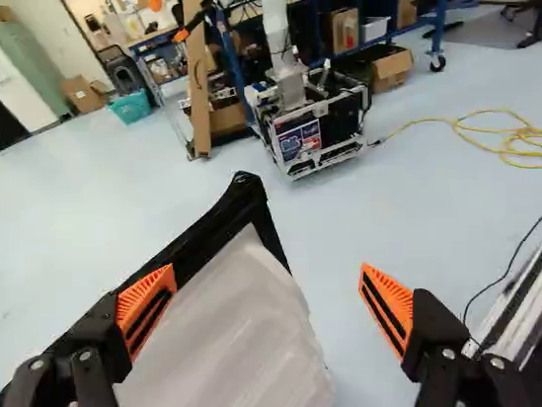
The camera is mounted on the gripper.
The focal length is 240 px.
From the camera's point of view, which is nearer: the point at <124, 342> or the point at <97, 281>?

The point at <124, 342>.

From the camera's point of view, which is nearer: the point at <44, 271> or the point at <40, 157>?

The point at <44, 271>.

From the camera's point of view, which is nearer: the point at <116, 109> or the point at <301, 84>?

The point at <301, 84>.

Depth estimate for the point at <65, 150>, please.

About 3.40 m.

